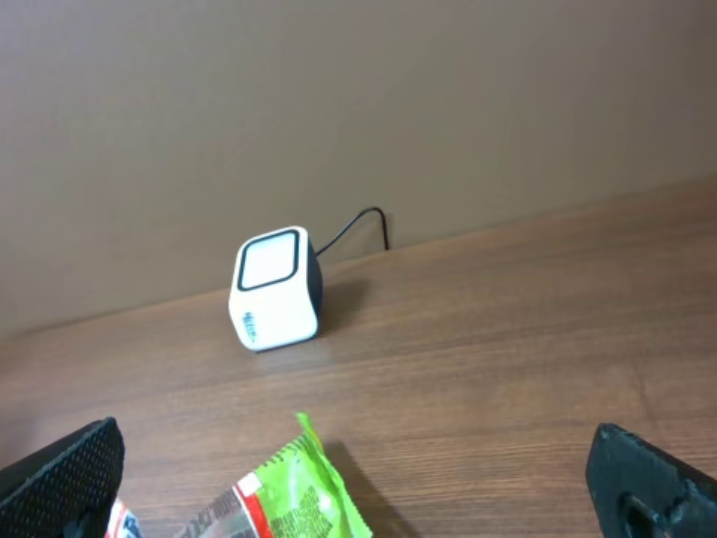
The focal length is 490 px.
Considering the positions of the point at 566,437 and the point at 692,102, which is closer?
the point at 566,437

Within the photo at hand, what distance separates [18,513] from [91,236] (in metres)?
0.735

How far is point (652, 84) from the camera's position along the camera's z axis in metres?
0.499

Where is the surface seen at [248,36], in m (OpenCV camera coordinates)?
(-0.123, -0.261, 0.540)

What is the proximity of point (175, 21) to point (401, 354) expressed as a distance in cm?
44.9

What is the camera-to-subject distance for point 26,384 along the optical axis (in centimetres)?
64.0

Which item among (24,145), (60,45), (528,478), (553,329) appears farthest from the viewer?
(24,145)

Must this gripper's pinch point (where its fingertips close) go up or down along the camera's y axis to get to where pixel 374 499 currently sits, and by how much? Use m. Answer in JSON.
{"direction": "down", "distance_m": 0.112}

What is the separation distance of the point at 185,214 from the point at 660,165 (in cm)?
59.0

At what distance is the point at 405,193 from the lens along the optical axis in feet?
1.967

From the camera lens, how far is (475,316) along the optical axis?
17.46 inches

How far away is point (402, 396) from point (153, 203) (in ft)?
1.532

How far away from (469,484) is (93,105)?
615mm

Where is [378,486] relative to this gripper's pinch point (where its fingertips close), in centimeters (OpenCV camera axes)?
(1.4, 10.7, 21.9)

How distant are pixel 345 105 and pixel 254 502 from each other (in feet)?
1.411

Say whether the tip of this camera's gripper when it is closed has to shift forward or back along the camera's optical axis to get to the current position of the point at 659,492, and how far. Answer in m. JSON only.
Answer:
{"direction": "back", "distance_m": 0.022}

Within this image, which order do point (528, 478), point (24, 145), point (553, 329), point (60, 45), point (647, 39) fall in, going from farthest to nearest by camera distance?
1. point (24, 145)
2. point (60, 45)
3. point (647, 39)
4. point (553, 329)
5. point (528, 478)

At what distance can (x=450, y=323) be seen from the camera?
447mm

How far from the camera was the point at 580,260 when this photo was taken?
0.467 m

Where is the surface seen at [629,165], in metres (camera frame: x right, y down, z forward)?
(0.304, -0.117, 0.542)

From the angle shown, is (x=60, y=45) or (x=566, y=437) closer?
(x=566, y=437)

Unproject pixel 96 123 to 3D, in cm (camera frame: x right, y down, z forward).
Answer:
(-33.9, -18.9, 62.1)

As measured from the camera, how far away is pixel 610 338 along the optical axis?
14.27 inches

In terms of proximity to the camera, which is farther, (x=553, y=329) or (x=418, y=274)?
(x=418, y=274)

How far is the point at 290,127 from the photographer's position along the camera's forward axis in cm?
58.2

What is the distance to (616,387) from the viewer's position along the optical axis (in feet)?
1.050

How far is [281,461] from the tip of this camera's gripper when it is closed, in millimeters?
228
